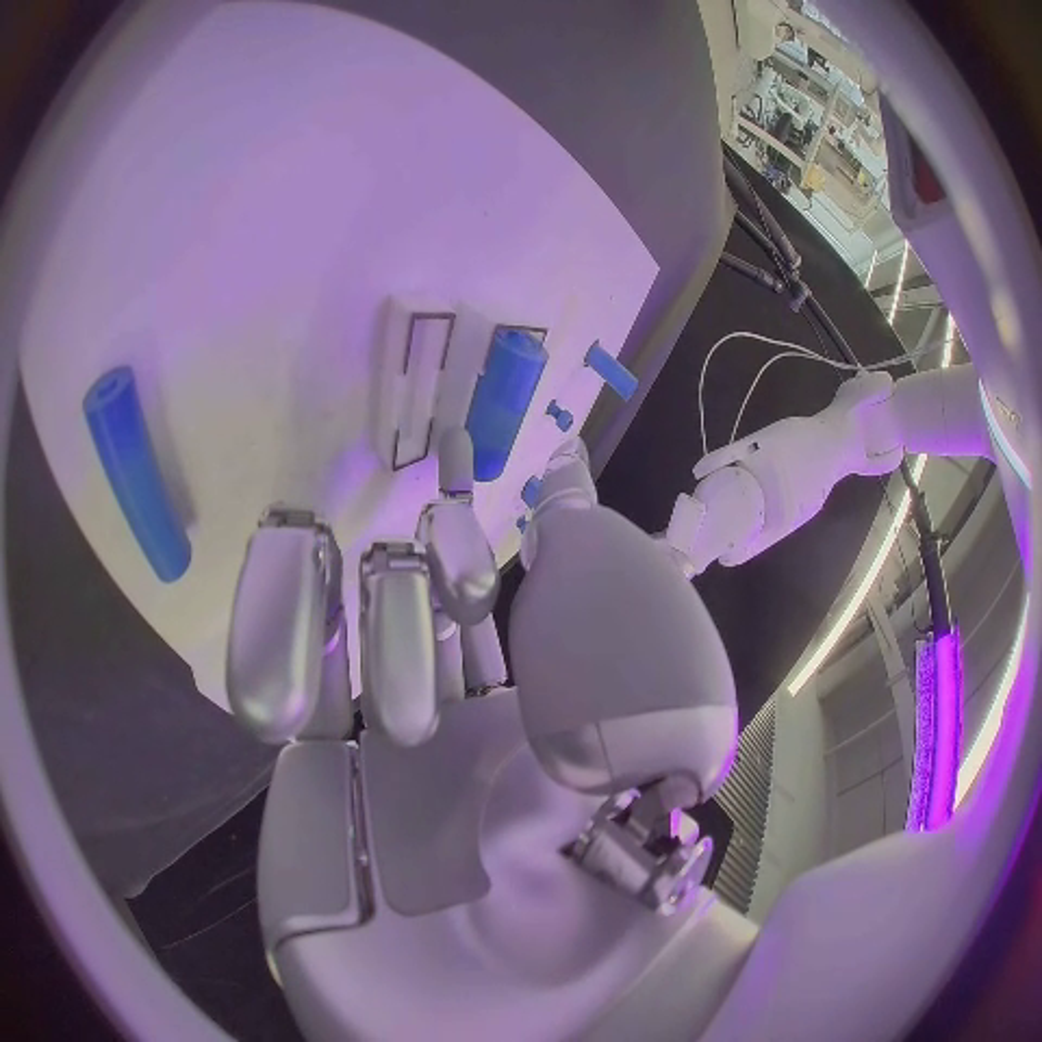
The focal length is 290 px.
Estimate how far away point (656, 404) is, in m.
0.628
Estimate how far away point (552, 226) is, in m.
0.114
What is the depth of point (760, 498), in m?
0.255
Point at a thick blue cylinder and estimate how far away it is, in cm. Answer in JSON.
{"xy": [515, 363], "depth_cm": 11.4}
